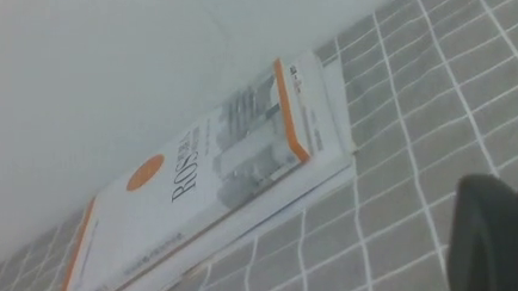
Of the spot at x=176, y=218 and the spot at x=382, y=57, the spot at x=176, y=218 is higher.
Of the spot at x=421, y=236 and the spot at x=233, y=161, the spot at x=233, y=161 is higher.
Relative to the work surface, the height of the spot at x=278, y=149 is 0.037m.
